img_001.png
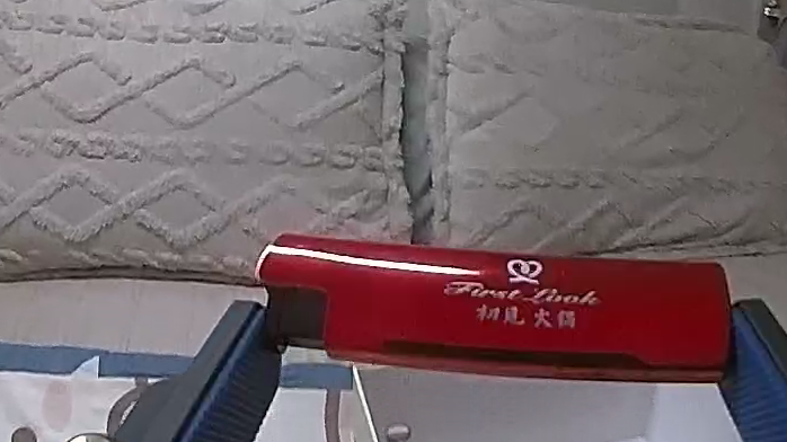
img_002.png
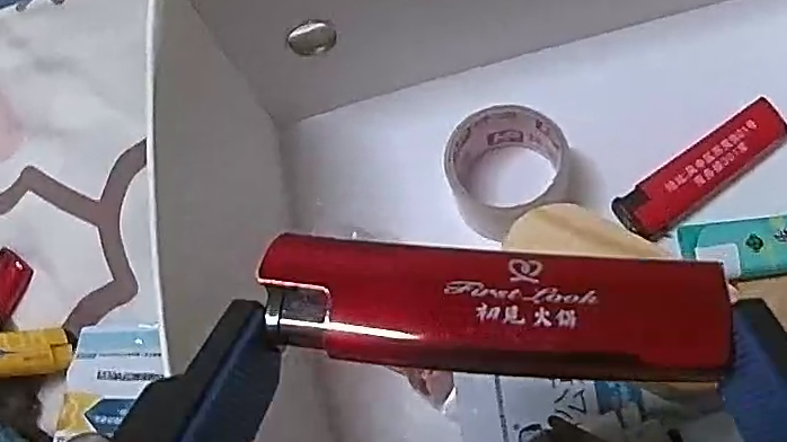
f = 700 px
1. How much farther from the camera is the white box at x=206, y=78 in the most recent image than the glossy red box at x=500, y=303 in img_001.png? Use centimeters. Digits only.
10.3
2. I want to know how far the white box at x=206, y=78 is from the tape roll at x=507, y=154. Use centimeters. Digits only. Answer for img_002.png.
11.2
